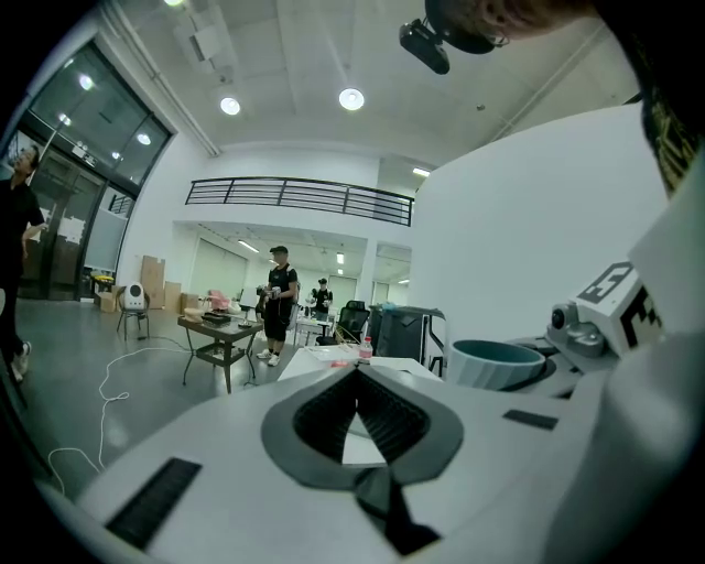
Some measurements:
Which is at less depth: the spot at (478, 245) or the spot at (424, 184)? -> the spot at (478, 245)
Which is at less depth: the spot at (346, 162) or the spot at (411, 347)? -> the spot at (411, 347)
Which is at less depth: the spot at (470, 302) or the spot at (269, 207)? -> the spot at (470, 302)
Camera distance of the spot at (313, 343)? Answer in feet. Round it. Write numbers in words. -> eleven feet
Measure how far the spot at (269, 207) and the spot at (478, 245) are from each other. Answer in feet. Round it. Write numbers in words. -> twelve feet
